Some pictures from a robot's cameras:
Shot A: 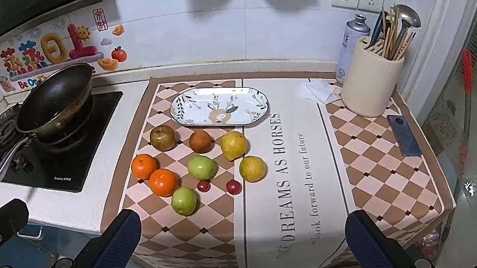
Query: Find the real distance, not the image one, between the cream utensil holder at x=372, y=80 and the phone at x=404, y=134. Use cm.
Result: ~19.8 cm
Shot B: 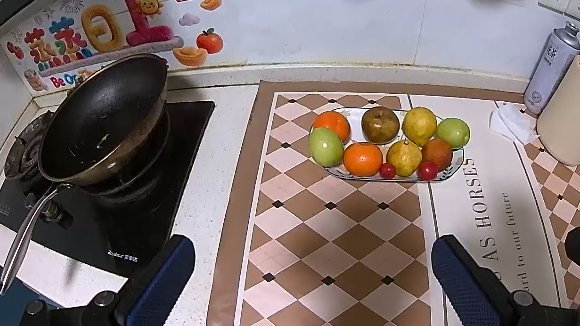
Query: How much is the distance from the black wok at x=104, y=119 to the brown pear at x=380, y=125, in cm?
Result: Around 56.2 cm, point to point.
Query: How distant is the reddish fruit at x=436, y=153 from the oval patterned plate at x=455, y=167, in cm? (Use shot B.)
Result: Best guess: 5.3 cm.
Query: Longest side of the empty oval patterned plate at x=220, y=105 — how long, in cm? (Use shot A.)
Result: Approximately 28.5 cm.
